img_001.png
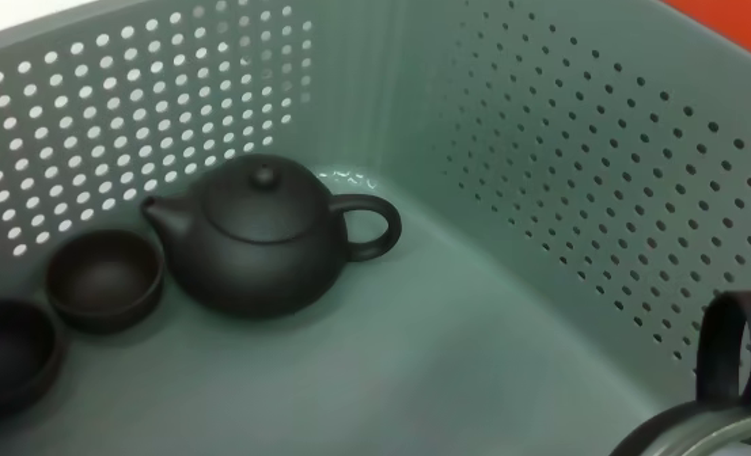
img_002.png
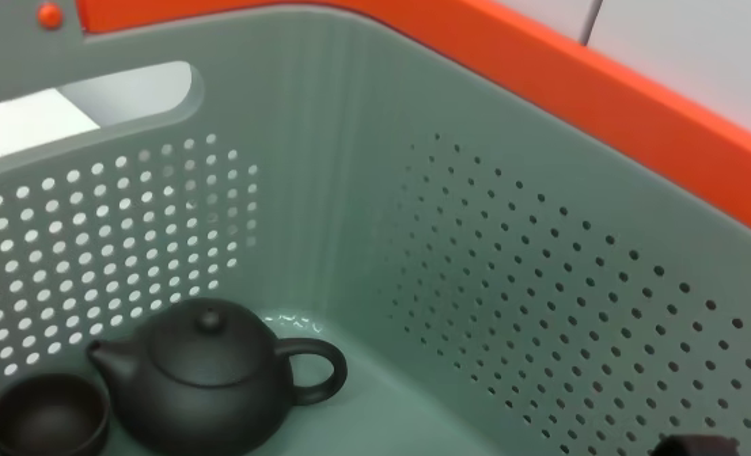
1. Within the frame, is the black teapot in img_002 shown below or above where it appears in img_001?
below
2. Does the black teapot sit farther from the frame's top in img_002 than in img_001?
yes
